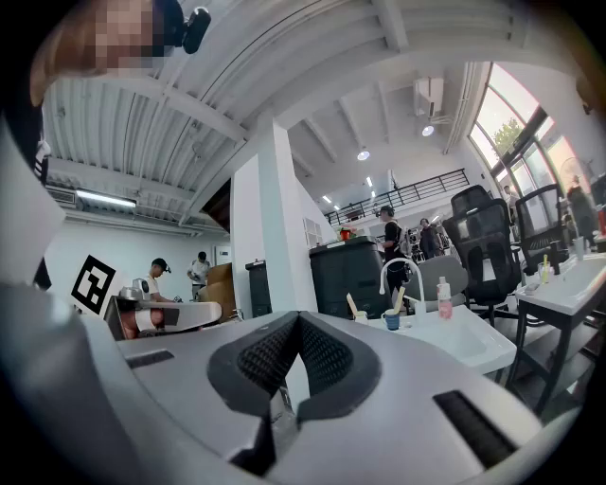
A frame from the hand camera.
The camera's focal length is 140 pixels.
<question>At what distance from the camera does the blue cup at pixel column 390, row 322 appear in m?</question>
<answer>0.59 m.</answer>
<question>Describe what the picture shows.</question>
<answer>A fisheye view over a gripper shows a bright white room with a high beamed ceiling, sinks, black mesh office chairs, large windows and several people in the background.</answer>
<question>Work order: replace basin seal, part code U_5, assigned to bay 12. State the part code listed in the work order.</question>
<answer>The part code listed is U_5.</answer>
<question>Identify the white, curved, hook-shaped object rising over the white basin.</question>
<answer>It is a faucet with a curved spout.</answer>
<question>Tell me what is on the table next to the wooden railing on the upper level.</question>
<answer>The railing is black metal, not wooden.</answer>
